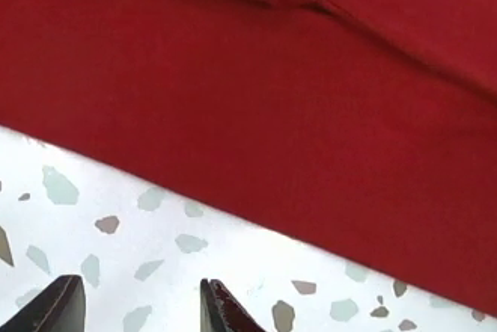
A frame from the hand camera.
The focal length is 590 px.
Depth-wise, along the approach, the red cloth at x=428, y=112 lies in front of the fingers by 6.1 in.
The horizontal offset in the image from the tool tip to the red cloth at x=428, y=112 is 5.7 in to the right.
